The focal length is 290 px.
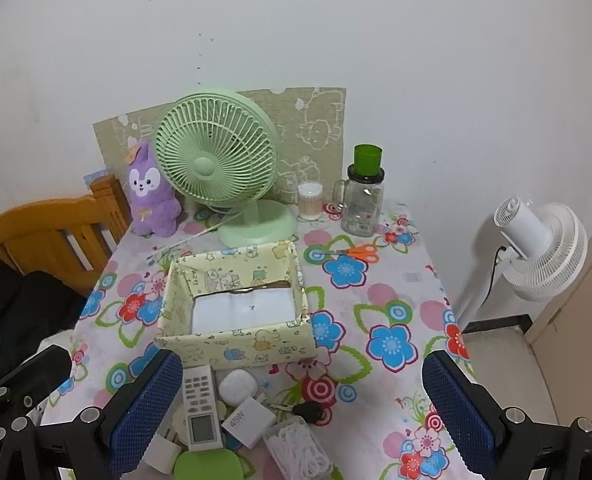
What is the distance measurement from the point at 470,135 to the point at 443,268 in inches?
18.01

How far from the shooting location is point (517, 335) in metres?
1.127

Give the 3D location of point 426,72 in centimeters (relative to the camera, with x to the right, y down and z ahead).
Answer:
(27.6, -37.3, 51.1)

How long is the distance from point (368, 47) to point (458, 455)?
0.714 metres

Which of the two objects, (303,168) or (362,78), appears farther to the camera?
(303,168)

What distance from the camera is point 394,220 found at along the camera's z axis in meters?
0.654

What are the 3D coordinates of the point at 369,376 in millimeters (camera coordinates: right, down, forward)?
(104, 190, 368)

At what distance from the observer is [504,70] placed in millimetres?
473

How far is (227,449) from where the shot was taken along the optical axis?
11.49 inches

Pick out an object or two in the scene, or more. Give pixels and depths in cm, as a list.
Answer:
- white floor fan (536,249): 55.4 cm
- black key fob (309,412): 32.9 cm

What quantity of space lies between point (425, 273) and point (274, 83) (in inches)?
19.17

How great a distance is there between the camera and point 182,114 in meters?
0.382

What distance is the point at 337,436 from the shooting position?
30.4 cm

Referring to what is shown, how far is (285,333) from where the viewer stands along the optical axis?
336mm

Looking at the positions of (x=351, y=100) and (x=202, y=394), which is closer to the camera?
(x=202, y=394)

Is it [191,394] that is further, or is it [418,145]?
[418,145]

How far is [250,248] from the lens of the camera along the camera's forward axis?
17.45 inches

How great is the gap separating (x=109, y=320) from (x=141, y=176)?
0.320 metres
